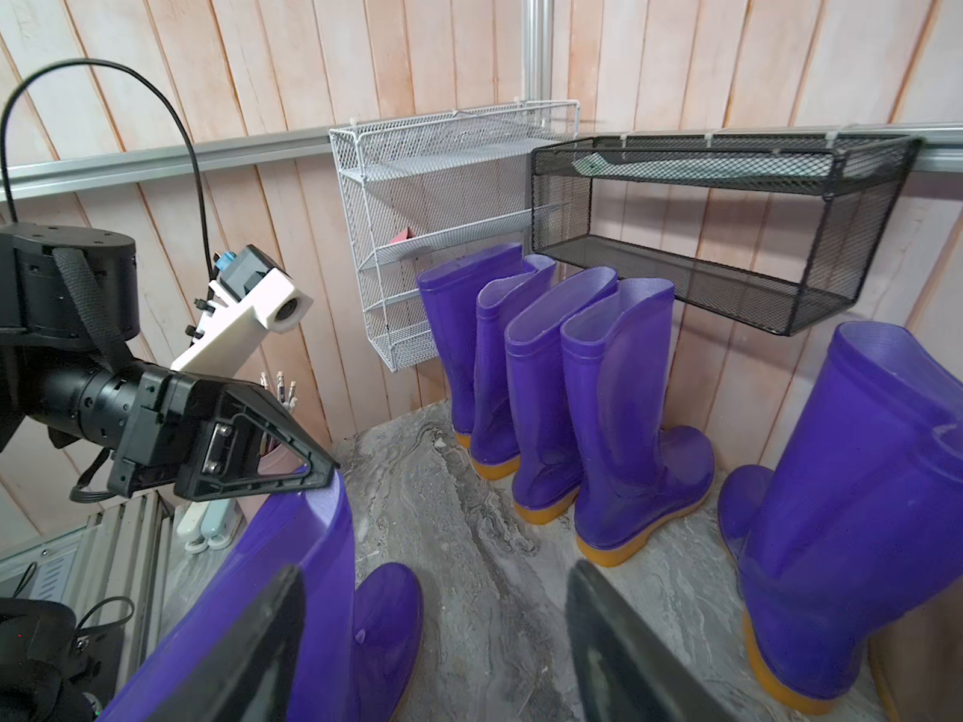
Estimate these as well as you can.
Measured horizontally, which side edge of the photo is a longer distance from the purple rain boot at (904, 479): left or right? left
From the camera's view, which side of the purple rubber boot at (548, 479), left or right, is nearer to the gripper? left
Scanning the photo from left to right, which object comes up first: the purple rubber boot at (548, 479) or the purple rain boot at (904, 479)? the purple rubber boot
Assuming they are the same real size, which would fill more of this camera's frame, the purple rubber boot at (548, 479) or the purple rain boot at (904, 479)? the purple rain boot
Under the rule 'ignore the purple rain boot at (904, 479) unless it is the nearer of it and the purple rubber boot at (548, 479) to the lens', is the purple rain boot at (904, 479) ignored? no
